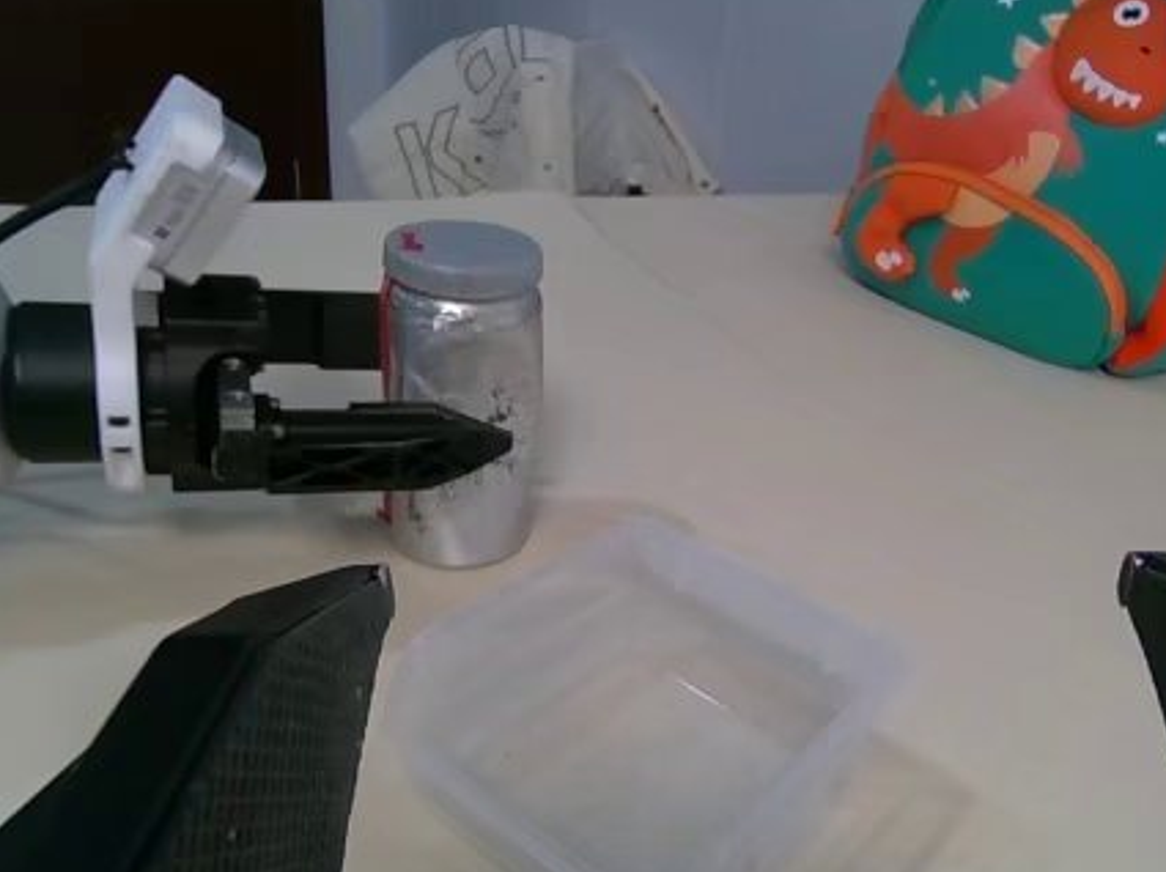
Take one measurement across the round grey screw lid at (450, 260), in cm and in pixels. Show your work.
Real size ≈ 4.8 cm
Edge pixels: (385, 260), (541, 260)
Size in the image = 541 - 385 = 156 px
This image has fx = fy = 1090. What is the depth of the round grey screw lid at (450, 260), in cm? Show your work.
Depth = focal length * real size / size in the image = 1090 * 4.8 / 156 = 33.5 cm
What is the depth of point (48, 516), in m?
0.366
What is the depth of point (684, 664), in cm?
34.8
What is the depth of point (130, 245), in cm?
29.0
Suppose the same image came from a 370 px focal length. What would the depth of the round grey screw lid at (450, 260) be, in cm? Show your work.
Depth = focal length * real size / size in the image = 370 * 4.8 / 156 = 11.4 cm
